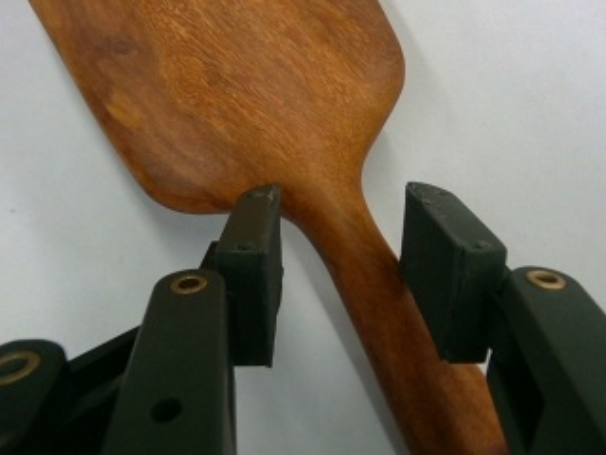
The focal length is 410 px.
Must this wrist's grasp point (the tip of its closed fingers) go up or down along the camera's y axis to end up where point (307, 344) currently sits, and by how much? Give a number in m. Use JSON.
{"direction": "down", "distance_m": 0.030}

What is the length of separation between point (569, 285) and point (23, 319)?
0.149 metres

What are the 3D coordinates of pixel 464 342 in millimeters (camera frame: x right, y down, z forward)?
(30, 22, 76)

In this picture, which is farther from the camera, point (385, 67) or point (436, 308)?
point (385, 67)

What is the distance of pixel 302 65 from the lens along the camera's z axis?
0.328 ft

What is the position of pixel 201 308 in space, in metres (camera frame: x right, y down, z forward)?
(-0.016, 0.013, 0.066)

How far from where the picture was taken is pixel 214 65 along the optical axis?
0.331 ft

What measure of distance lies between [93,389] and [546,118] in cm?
15.6

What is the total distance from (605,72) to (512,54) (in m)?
0.034

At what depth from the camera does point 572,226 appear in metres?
0.134

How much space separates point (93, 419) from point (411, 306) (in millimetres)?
68

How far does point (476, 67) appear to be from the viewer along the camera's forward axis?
0.486 ft

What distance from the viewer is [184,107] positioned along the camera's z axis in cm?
10.3

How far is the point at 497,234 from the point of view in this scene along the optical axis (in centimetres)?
13.4

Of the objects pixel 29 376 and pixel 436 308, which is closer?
pixel 29 376

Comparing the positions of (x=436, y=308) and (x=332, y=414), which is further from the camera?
(x=332, y=414)

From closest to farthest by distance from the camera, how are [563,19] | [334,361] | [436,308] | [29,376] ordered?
[29,376] < [436,308] < [334,361] < [563,19]

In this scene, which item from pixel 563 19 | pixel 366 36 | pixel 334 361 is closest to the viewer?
pixel 366 36

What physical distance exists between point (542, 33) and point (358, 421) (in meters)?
0.152

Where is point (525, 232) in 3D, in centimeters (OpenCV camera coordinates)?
(7.4, 0.2, 13.4)

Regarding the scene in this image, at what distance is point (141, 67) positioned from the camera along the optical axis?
0.106m

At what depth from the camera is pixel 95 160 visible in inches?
5.65

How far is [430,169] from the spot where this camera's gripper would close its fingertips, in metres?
0.050

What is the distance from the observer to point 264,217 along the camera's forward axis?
0.087m

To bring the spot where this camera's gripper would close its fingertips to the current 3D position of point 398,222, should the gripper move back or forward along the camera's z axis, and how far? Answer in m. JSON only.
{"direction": "forward", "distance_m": 0.024}

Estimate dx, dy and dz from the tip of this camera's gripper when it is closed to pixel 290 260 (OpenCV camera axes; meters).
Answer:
(-0.016, 0.004, 0.022)

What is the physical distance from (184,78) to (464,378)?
9.7 centimetres
